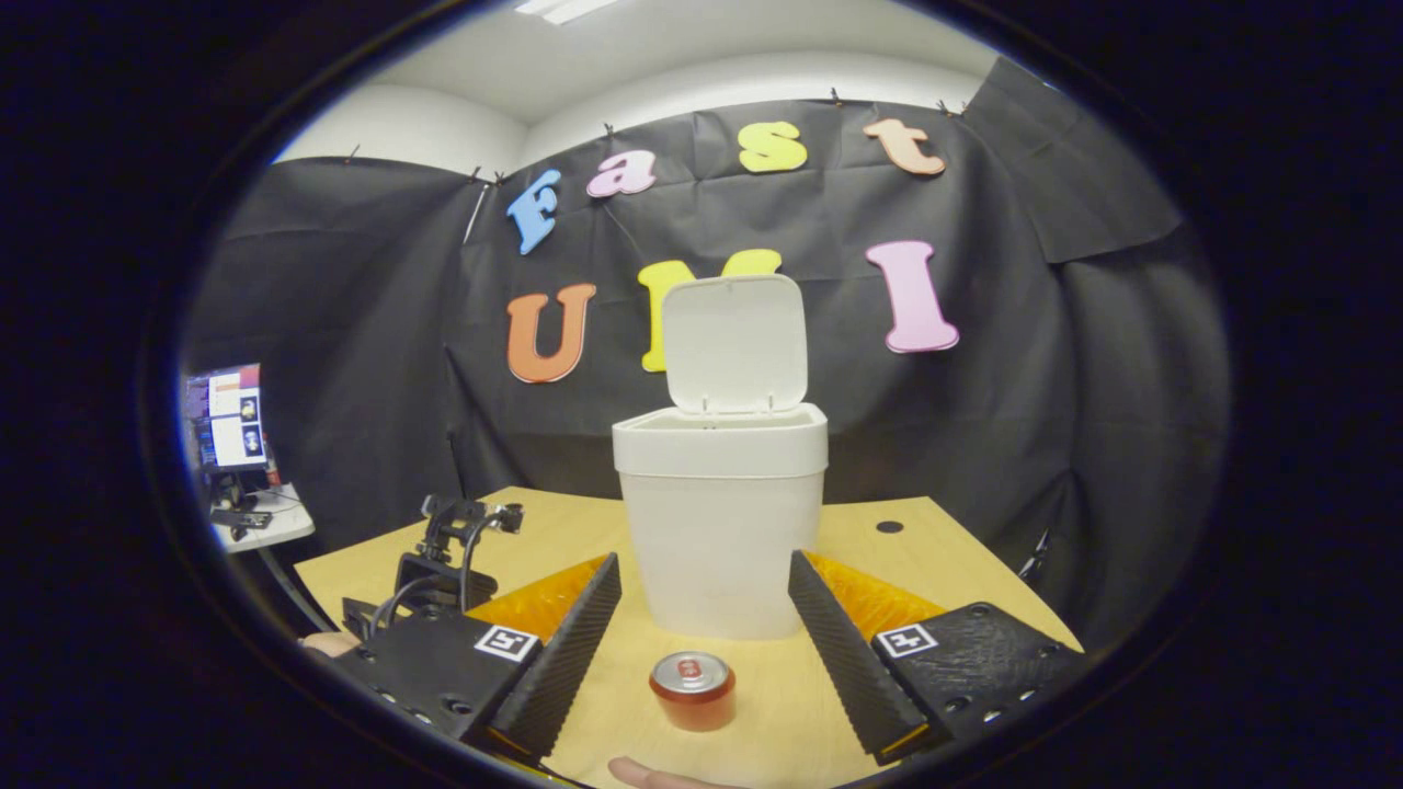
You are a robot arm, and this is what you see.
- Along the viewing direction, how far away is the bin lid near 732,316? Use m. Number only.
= 0.452
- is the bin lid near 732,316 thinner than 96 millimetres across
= No.
